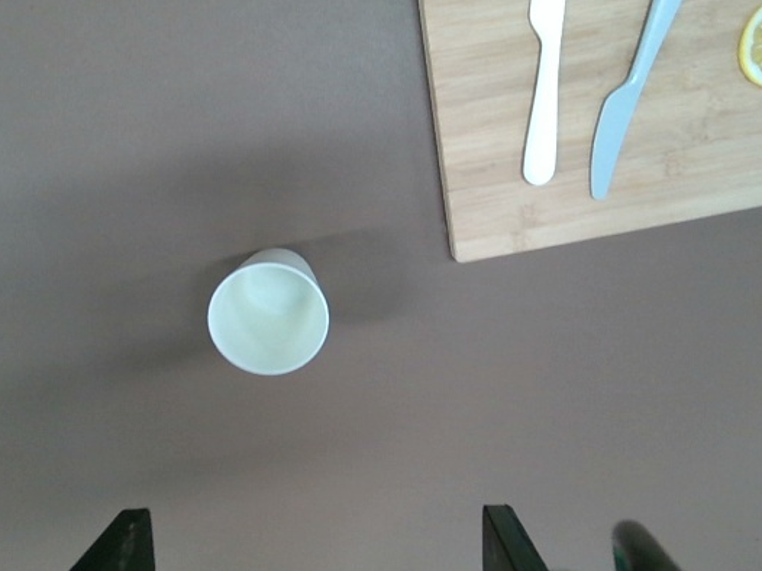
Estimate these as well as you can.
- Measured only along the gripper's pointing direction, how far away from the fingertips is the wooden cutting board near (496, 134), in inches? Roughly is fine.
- 10in
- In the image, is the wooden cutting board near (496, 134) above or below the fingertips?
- above
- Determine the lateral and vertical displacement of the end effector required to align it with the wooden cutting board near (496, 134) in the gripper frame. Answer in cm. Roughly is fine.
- right: 11cm, up: 16cm
